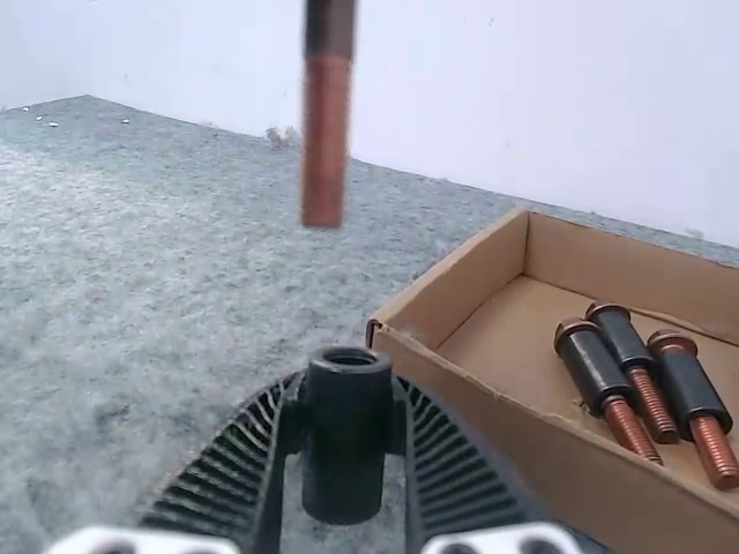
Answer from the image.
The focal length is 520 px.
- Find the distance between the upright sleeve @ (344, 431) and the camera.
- 0.118 m
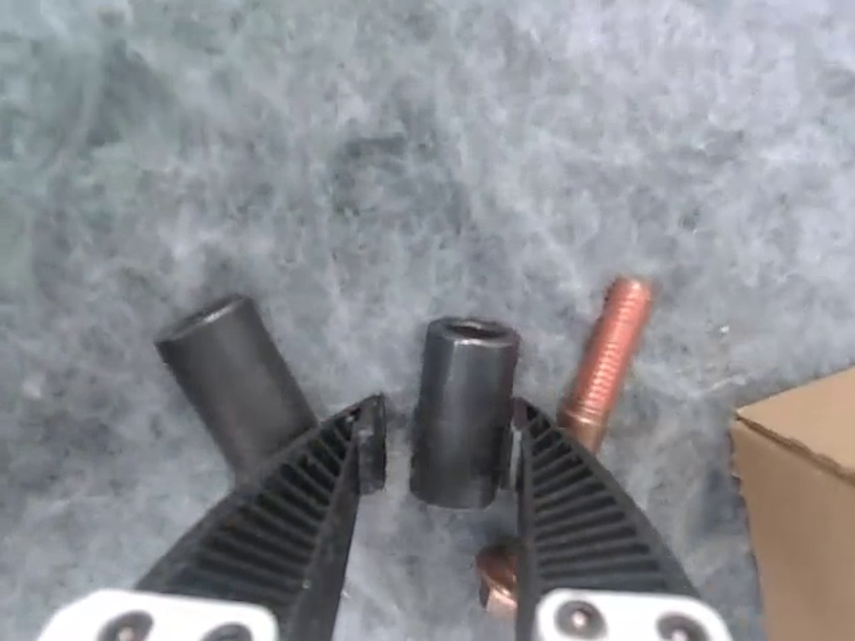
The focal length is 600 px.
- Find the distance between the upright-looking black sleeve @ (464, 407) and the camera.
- 0.121 m
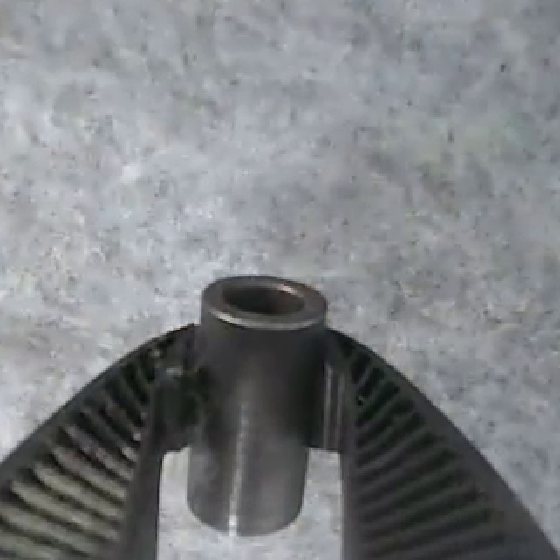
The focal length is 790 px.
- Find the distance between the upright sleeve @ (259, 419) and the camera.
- 0.114 m
